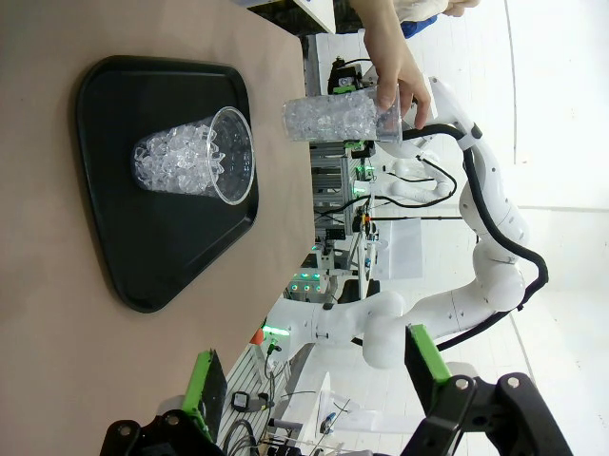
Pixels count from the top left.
### What distance is the point at (275,28) from the camera at, in cm?
about 63 cm

### What distance is the point at (245,60) from the camera at, in cm?
about 52 cm

### What distance is the point at (470,90) from the camera at, in cm?
about 323 cm

